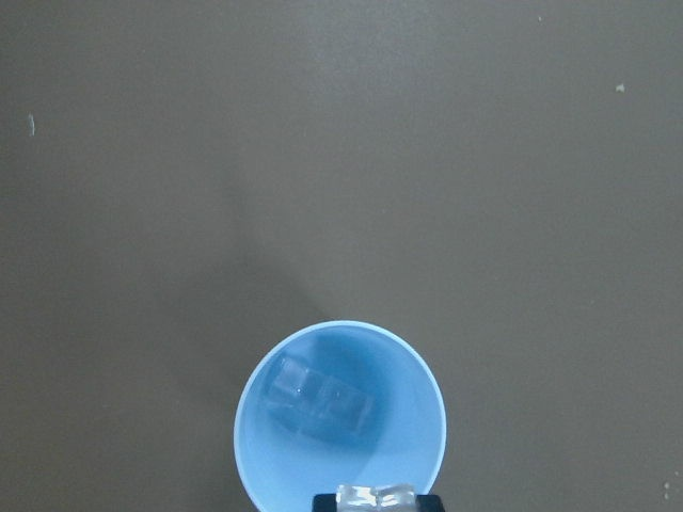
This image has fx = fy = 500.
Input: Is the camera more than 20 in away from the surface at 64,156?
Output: no
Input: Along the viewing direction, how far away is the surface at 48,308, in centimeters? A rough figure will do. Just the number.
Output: 24
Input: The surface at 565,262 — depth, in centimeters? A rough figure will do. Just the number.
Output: 29
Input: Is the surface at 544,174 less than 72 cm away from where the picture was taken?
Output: yes
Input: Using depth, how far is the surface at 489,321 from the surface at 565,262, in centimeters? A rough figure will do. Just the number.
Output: 6
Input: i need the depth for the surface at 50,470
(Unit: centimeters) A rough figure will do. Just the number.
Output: 23
